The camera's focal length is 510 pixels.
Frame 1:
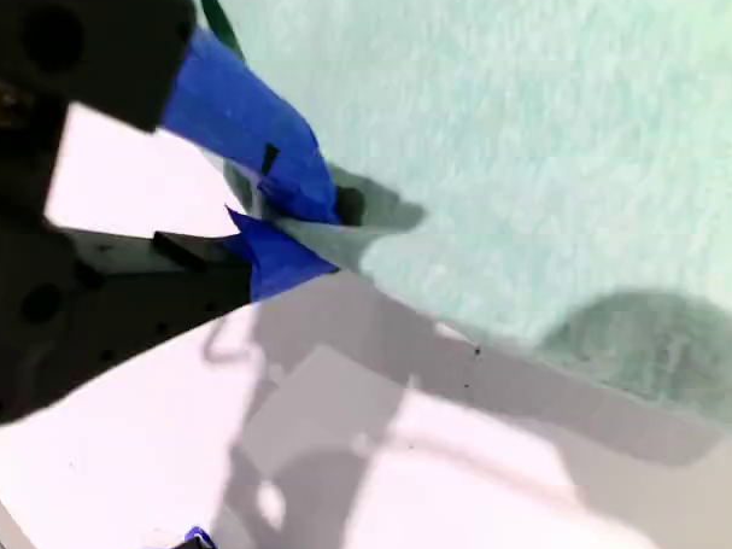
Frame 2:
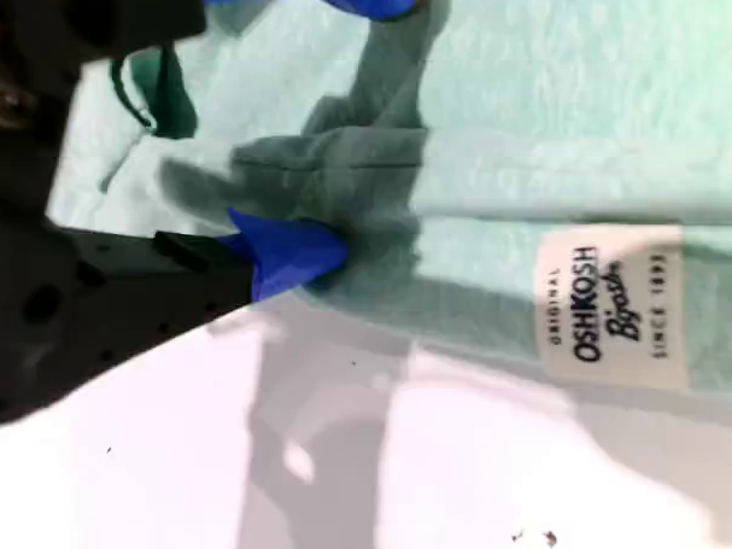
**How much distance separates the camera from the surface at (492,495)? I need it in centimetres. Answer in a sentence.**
The camera is separated from the surface at (492,495) by 11.6 cm.

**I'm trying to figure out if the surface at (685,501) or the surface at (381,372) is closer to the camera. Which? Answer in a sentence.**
Comparing the surface at (685,501) with the surface at (381,372), the nearer to the camera is the surface at (685,501).

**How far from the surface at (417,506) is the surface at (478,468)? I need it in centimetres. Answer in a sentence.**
The Euclidean distance from the surface at (478,468) to the surface at (417,506) measures 2.3 cm.

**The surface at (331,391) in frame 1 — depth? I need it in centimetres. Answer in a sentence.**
The surface at (331,391) in frame 1 sits 14.3 cm from the camera.

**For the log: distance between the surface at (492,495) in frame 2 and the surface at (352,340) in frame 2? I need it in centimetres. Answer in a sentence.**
Measured point to point, the surface at (492,495) in frame 2 and the surface at (352,340) in frame 2 are 5.0 cm apart.

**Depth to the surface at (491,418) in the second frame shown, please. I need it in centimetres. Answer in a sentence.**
Seen from the camera, the surface at (491,418) in the second frame shown lies at a depth of 11.3 cm.

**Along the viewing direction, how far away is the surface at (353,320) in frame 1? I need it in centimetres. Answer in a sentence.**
By my estimate, the surface at (353,320) in frame 1 is 13.8 cm from the camera.

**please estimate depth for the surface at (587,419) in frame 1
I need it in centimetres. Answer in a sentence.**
Seen from the camera, the surface at (587,419) in frame 1 lies at a depth of 10.4 cm.

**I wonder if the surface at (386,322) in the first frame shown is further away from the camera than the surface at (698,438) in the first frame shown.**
yes

